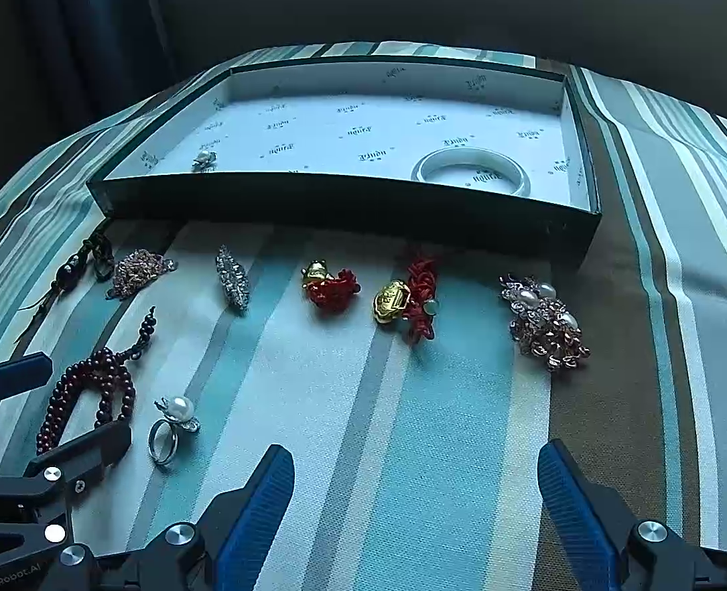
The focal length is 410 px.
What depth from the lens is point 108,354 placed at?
0.174 meters

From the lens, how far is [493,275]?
187mm

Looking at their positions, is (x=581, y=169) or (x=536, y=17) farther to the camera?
(x=536, y=17)

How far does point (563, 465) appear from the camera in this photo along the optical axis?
0.090 m

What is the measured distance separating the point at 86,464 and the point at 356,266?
151 millimetres

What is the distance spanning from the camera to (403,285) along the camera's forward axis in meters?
0.179

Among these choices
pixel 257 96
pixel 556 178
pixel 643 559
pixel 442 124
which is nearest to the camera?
pixel 643 559

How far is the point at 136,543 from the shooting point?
0.122 metres

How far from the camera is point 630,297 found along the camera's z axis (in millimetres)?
168

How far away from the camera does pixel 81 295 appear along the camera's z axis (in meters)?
0.221

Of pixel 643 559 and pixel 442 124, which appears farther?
pixel 442 124

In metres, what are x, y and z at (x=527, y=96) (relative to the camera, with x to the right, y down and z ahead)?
(0.136, -0.179, 0.308)

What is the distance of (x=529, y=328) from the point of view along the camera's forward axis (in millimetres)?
157

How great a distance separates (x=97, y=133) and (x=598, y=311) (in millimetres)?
595

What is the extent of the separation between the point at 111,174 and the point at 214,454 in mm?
246

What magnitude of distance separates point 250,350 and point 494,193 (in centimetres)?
12.7

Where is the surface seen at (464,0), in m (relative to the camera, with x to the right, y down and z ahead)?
(0.164, -0.570, 0.614)

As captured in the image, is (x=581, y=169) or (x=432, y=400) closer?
(x=432, y=400)

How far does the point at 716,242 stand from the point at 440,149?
0.191 metres

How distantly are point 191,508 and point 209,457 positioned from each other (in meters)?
0.022

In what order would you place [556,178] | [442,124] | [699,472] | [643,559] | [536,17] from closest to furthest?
1. [643,559]
2. [699,472]
3. [556,178]
4. [442,124]
5. [536,17]

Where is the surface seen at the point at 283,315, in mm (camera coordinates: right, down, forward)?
(-37, 9, 186)

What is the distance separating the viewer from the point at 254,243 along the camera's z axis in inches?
8.77
